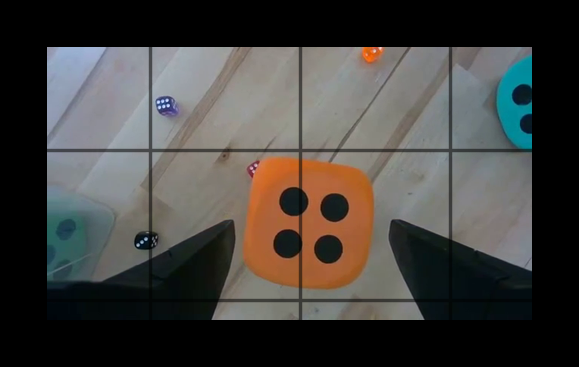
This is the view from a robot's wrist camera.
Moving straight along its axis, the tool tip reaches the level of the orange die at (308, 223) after 3.4 centimeters.
